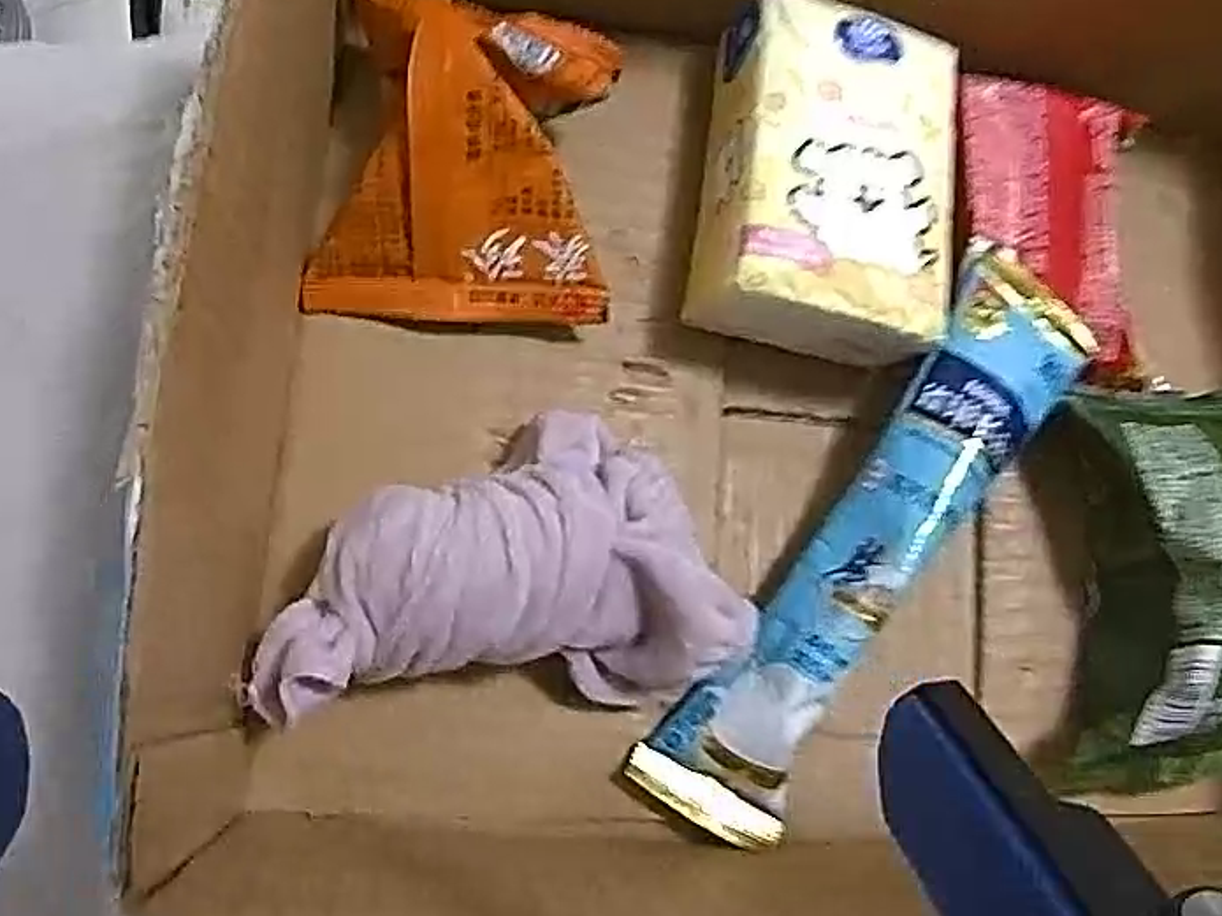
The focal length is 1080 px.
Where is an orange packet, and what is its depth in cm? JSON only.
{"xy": [463, 225], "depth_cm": 24.5}
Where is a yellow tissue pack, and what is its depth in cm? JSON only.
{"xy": [825, 234], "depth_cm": 23.1}
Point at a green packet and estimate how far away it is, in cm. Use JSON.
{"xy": [1187, 614], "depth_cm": 21.0}
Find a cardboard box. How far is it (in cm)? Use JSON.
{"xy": [454, 821], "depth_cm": 22.6}
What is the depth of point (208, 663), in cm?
18.9
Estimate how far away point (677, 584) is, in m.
0.213
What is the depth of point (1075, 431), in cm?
24.8
